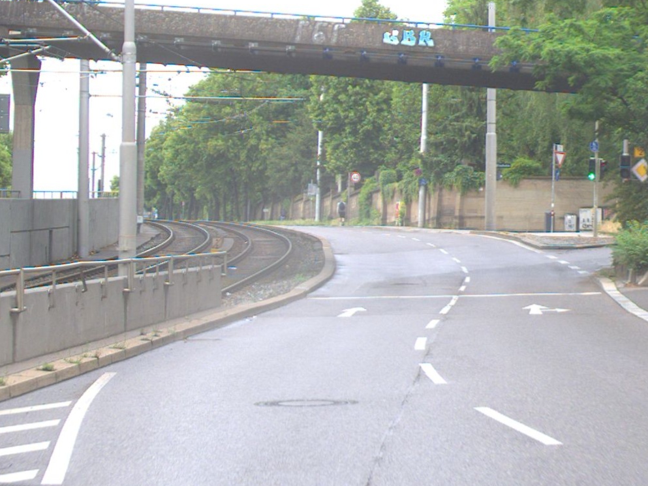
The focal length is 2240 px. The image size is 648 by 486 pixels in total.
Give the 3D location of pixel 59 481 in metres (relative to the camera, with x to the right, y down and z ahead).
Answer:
(-1.58, 1.42, 13.42)

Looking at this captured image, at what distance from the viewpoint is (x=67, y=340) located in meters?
23.8

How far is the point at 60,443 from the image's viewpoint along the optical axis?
15686 millimetres

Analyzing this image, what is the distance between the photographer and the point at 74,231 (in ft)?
217

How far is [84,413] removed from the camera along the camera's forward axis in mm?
18071

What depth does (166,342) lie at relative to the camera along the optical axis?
27.3m

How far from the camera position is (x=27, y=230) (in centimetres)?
5863

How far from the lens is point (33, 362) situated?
22.3 meters

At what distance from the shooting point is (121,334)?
2707 cm

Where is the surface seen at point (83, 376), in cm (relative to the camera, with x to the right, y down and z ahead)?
(-234, 129, 2191)

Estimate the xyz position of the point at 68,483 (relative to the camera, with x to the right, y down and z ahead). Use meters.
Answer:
(-1.48, 1.39, 13.09)

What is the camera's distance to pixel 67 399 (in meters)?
19.7
